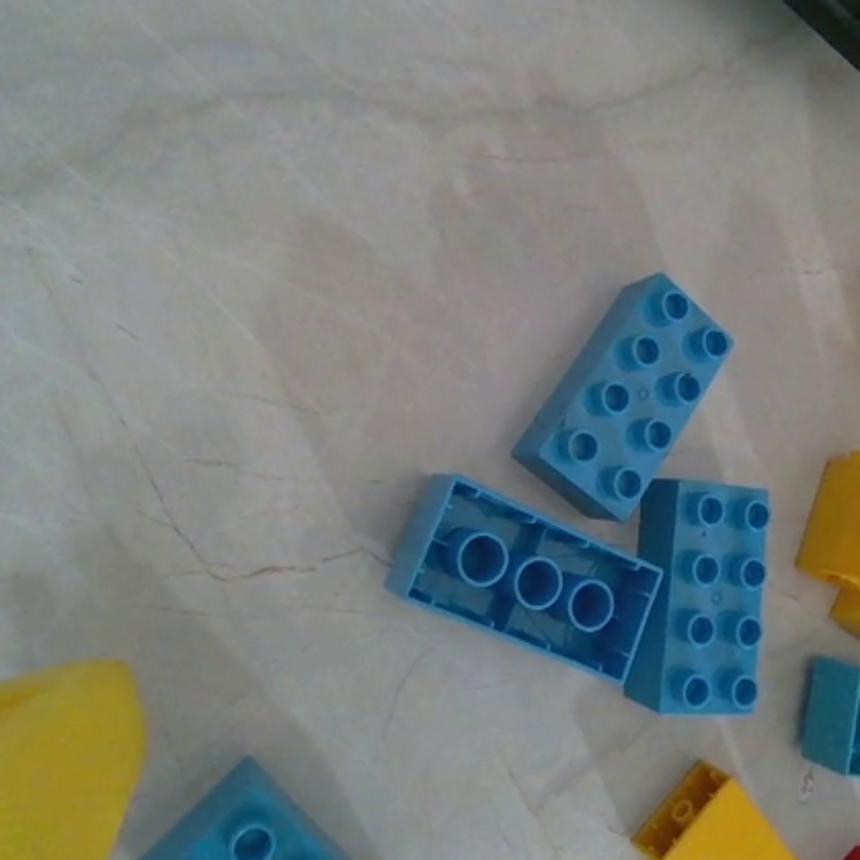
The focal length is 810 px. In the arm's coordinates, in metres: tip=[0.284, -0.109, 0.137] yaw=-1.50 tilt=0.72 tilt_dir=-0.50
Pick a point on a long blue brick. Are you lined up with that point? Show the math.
Long blue brick: pixel (247, 836)
Spot straight below the gripper: (334, 596)
Error right in the picture ≈ -0.020 m
Error up in the picture ≈ -0.047 m
Picture right, in the arm's axes = (cos(yaw), sin(yaw)) = (cos(-1.50), sin(-1.50)) = (0.071, -0.997)
Picture up, in the arm's axes = (-sin(yaw), cos(yaw)) = (0.997, 0.071)
Move = error right × picture right + error up × picture up = -0.020 × (0.071, -0.997) + (-0.047) × (0.997, 0.071) = (-0.048, 0.017) m
Goal = tip + move = (0.284, -0.109) + (-0.048, 0.017) = (0.236, -0.092) m
Distance to move = √((-0.048)² + 0.017²) = 0.051 m
Lined up (within 0.02 m)? 0.051 ≥ 0.02, so no
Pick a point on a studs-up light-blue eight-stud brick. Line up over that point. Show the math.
Studs-up light-blue eight-stud brick: pixel (702, 528)
Spot straight below the gripper: (334, 596)
Error right in the picture ≈ 0.096 m
Error up in the picture ≈ 0.016 m
Picture right, in the arm's axes = (cos(yaw), sin(yaw)) = (cos(-1.50), sin(-1.50)) = (0.071, -0.997)
Picture up, in the arm's axes = (-sin(yaw), cos(yaw)) = (0.997, 0.071)
Move = error right × picture right + error up × picture up = 0.096 × (0.071, -0.997) + 0.016 × (0.997, 0.071) = (0.023, -0.095) m
Goal = tip + move = (0.284, -0.109) + (0.023, -0.095) = (0.307, -0.204) m
Distance to move = √(0.023² + (-0.095)²) = 0.098 m
Lined up before moving (within 0.02 m)? 0.098 ≥ 0.02, so no
